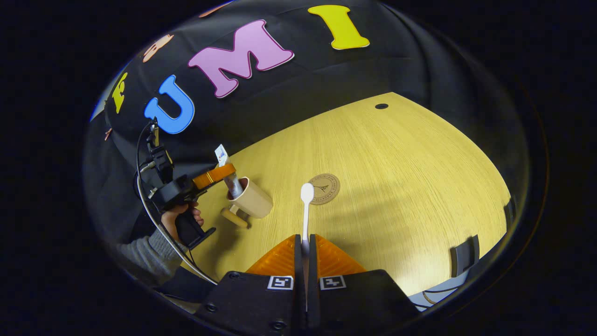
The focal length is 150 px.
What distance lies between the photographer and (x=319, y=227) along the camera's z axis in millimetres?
269

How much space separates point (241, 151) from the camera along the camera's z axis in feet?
2.55

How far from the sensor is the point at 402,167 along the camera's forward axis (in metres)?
0.26

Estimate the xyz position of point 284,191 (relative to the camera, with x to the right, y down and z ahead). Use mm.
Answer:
(-39, 57, 395)

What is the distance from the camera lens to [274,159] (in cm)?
53.9

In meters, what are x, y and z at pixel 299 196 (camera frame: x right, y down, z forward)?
(0.001, 0.066, 0.356)

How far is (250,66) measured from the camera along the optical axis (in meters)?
0.41

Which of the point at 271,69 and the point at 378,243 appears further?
the point at 271,69

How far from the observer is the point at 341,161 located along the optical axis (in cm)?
36.9

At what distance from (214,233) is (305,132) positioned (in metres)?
0.54

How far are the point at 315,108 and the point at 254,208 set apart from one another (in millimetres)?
532

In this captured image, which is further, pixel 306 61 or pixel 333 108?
pixel 333 108

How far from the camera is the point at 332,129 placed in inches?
19.61

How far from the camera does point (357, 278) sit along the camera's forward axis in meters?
0.06

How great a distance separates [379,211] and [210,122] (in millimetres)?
758

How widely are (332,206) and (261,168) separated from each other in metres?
0.34

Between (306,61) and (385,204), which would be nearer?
(385,204)

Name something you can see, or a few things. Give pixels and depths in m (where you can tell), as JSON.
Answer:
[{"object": "bench", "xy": [396, 168], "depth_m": 0.269}, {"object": "toothbrush", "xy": [307, 205]}, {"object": "cup", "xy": [252, 201], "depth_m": 0.327}, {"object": "coaster", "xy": [325, 188], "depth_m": 0.333}]
